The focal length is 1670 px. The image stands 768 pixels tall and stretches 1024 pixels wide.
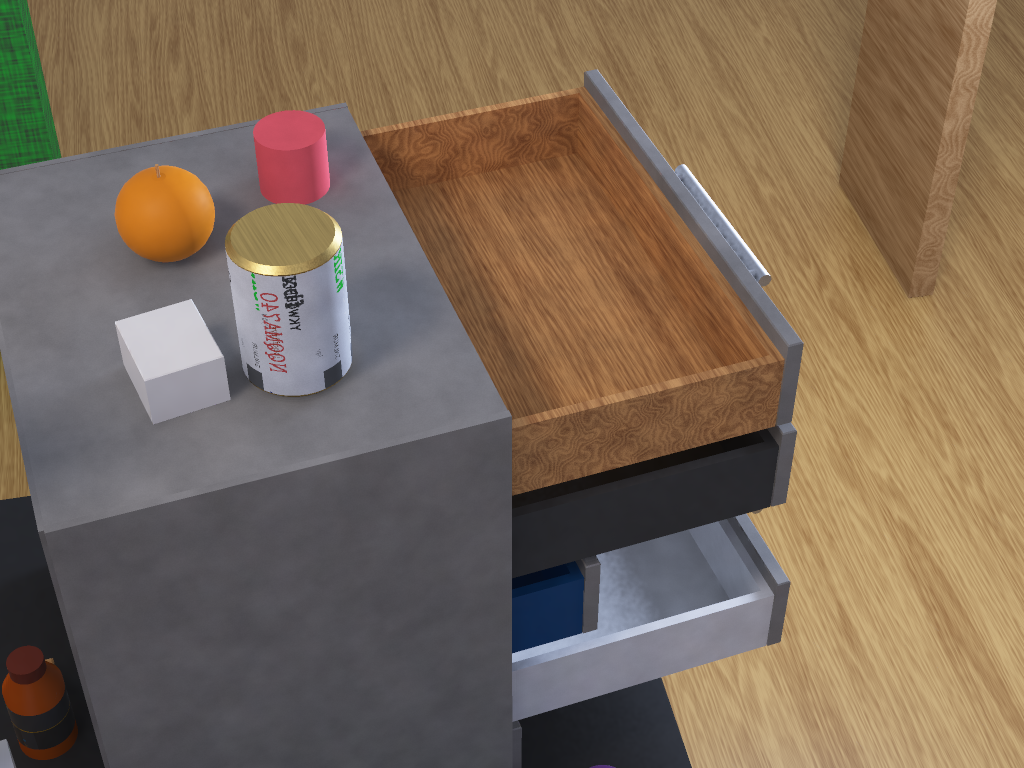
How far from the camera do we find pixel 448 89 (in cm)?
342.1

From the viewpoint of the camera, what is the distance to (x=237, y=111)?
336.1 cm

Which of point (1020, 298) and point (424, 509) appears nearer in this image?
point (424, 509)

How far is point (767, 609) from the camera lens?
1.354 metres

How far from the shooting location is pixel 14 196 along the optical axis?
126.9cm

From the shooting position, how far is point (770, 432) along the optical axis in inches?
48.53

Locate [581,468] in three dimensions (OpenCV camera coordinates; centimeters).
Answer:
(4.9, 5.9, 116.2)

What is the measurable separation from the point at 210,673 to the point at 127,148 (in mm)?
431

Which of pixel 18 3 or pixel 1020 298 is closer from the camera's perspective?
pixel 18 3

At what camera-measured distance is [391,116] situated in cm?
334.7

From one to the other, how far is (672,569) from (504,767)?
23.0 centimetres

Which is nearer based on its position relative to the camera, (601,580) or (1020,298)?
(601,580)

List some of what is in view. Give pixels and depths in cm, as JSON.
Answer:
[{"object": "cylinder", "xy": [292, 157], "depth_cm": 123.0}, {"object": "can", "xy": [290, 298], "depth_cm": 104.1}]

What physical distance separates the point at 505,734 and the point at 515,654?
80mm

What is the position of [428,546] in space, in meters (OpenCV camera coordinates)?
(-0.057, 0.111, 1.142)

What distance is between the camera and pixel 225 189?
127.6cm

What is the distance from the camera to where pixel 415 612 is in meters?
1.182

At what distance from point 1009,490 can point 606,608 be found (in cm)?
135.0
